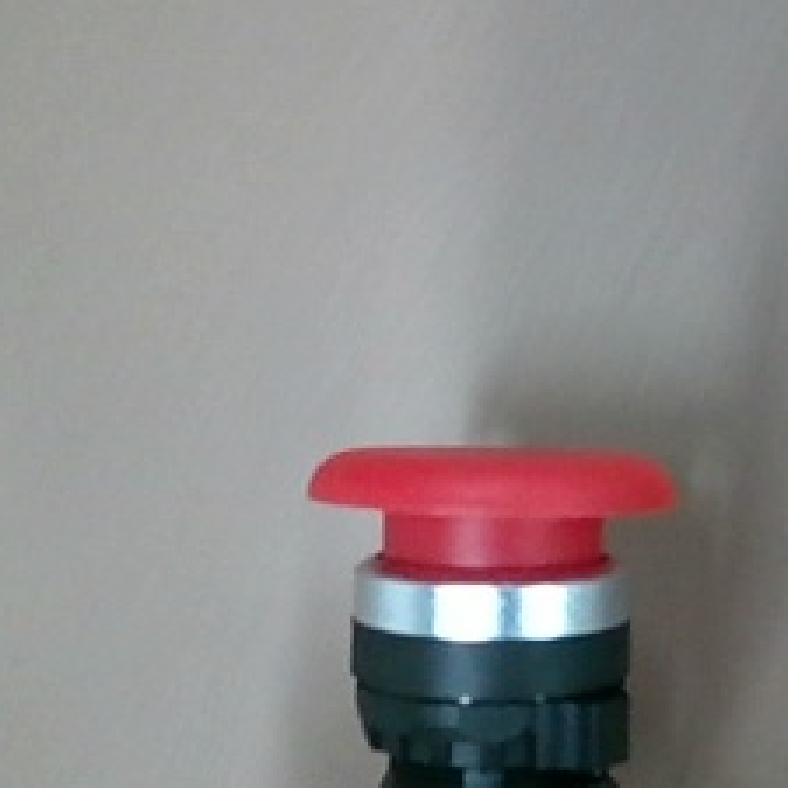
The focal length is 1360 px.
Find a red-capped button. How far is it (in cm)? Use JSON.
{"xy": [488, 516], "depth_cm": 13.4}
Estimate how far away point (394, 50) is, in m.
0.194
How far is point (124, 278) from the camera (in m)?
0.198
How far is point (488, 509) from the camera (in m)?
0.132
